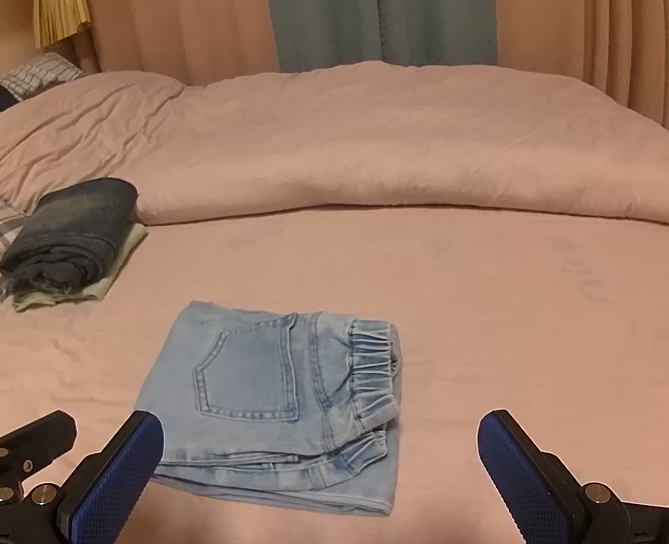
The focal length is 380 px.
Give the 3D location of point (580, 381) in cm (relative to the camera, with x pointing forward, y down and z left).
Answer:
(29.1, 9.7, -23.3)

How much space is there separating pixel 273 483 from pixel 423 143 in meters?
0.505

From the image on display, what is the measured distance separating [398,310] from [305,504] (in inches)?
8.69

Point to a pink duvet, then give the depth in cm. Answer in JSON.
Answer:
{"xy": [356, 146], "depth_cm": 56.1}

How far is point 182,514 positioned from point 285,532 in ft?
0.277

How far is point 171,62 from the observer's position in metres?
1.163

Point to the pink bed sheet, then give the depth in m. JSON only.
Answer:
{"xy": [541, 343], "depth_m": 0.334}

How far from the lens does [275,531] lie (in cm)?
22.2

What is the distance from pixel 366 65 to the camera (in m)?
1.012

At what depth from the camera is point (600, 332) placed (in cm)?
33.2

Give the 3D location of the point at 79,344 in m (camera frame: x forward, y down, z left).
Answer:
(0.403, 0.087, 0.329)

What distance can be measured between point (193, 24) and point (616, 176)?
1335 mm

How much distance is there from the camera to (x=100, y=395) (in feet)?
1.095

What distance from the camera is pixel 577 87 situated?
863 mm

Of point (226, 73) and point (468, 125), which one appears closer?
point (468, 125)

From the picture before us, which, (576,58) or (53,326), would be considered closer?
(53,326)

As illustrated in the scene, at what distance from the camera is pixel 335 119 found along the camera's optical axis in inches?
28.72

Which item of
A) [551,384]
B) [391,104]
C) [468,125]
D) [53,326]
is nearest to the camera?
[551,384]

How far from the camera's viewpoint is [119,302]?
46.4 centimetres
